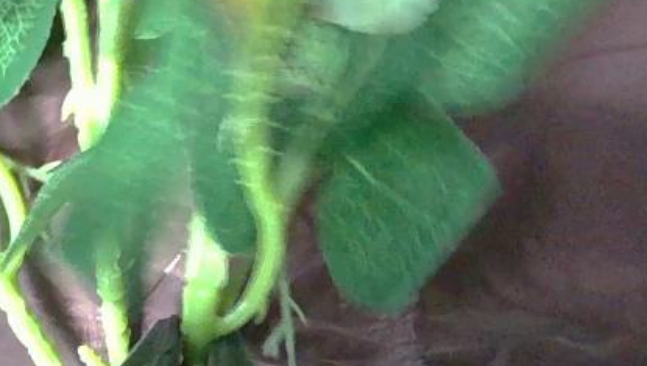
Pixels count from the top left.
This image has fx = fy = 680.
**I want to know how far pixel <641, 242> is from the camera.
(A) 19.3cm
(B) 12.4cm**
(B)

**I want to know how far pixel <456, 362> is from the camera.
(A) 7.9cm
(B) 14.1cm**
(B)

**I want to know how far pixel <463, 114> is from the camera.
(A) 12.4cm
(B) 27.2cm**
(A)

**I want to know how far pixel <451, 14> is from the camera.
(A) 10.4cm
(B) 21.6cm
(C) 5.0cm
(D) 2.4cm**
(A)

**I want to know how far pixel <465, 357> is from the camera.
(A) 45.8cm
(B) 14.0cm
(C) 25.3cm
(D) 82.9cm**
(B)

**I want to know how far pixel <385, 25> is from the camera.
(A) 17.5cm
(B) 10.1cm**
(B)

